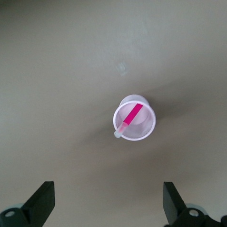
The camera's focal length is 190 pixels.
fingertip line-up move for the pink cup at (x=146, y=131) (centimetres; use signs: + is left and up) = -7, 1
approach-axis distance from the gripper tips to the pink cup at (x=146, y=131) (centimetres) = 26
